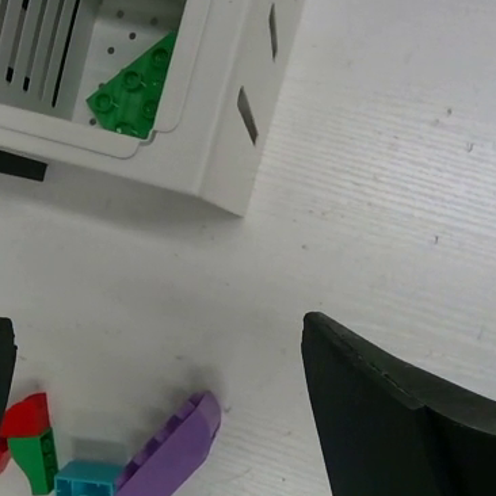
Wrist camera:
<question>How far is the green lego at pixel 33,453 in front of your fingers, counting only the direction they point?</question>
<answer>0.021 m.</answer>
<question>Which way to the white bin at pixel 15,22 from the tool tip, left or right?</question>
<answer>Left for the white bin.</answer>
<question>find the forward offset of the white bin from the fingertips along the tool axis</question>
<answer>Still 0.110 m.</answer>
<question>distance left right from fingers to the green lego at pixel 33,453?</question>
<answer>Estimate: 0.070 m left.</answer>
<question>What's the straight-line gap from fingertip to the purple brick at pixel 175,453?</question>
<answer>0.122 m in a straight line.</answer>
